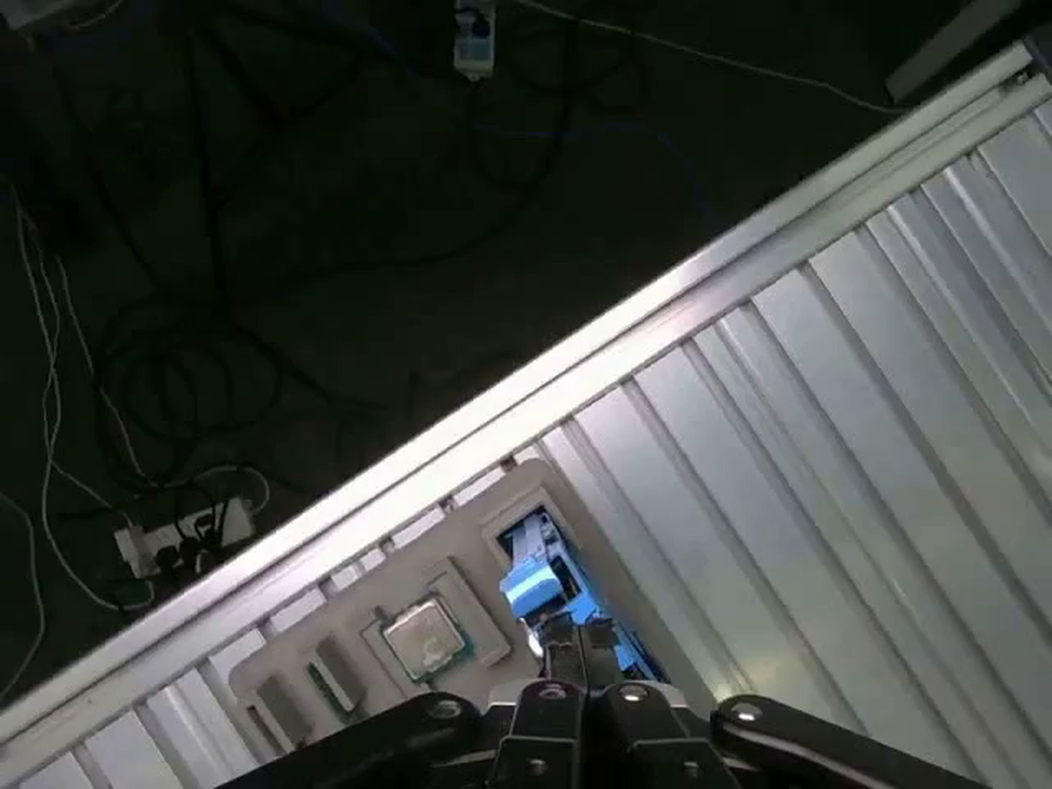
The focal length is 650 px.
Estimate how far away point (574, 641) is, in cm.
14.8
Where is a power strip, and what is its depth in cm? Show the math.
Pixel: (140, 546)
Edges: (122, 556), (250, 521)
Span in pixels = √((250 − 122)² + (556 − 521)²) = 133 px
Actual span ≈ 23.5 cm
Depth = focal length × actual span ÷ span in pixels = 650 × 23.5 ÷ 133 = 114.8 cm
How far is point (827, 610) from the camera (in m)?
0.356
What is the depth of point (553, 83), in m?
1.168
